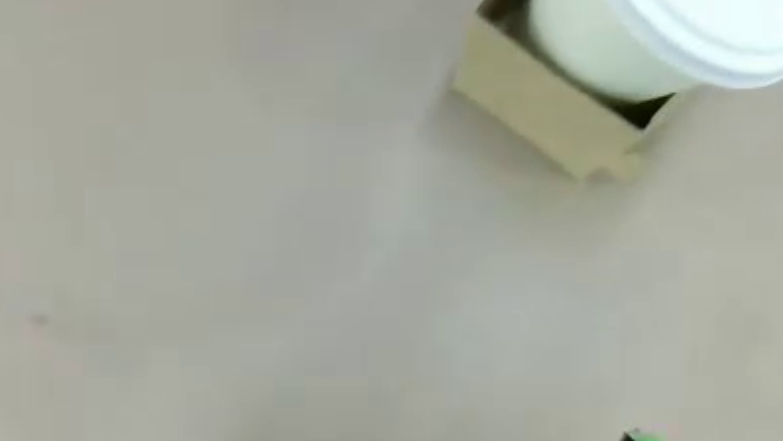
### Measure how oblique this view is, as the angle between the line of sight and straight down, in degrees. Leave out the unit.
9

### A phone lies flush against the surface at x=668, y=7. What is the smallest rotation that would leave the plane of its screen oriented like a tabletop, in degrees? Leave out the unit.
15

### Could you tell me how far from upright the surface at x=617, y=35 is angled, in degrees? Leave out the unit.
12

